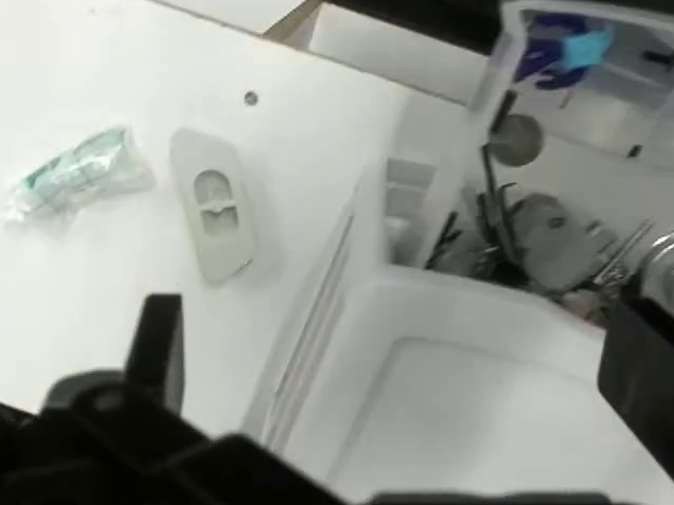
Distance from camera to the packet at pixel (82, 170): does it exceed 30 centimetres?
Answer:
Yep.
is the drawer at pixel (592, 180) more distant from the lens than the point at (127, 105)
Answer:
Nope.
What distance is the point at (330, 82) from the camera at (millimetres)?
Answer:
424 millimetres.
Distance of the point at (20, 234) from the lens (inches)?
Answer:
18.5 inches.
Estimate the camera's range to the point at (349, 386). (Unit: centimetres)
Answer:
29.7 centimetres.
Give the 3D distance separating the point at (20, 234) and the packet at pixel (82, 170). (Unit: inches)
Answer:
2.7 inches.
